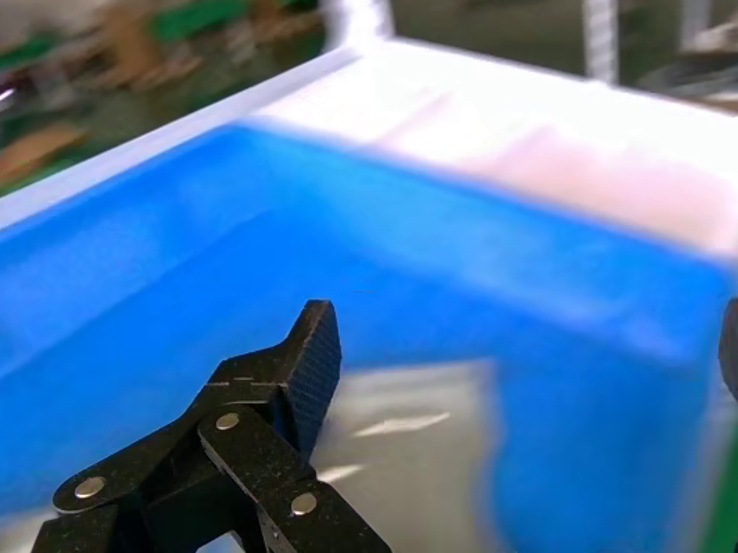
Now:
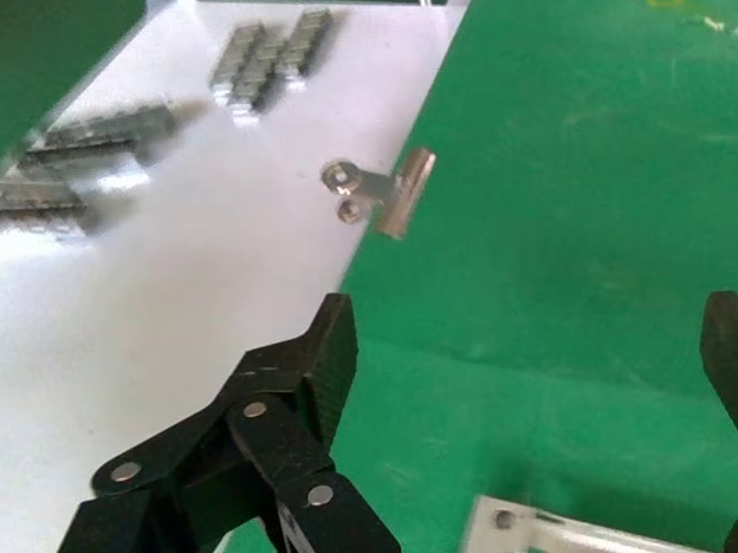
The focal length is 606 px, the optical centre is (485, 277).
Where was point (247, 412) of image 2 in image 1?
on the gripper
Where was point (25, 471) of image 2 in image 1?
out of view
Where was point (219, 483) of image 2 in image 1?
on the gripper
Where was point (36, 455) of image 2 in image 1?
out of view
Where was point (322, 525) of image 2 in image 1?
on the gripper
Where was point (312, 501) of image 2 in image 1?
on the gripper
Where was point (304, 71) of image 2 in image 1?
hidden
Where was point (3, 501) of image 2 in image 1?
out of view
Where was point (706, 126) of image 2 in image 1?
out of view
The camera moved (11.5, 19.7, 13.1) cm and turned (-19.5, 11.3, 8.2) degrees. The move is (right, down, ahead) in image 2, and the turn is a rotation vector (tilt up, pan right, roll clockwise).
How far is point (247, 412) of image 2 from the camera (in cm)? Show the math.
Match in image 1: it moves with the camera, so can't triangulate
Depth by eye: about 11.1 cm
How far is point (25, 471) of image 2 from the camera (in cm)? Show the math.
Match in image 1: out of view, so can't triangulate
Depth by eye: about 33.1 cm
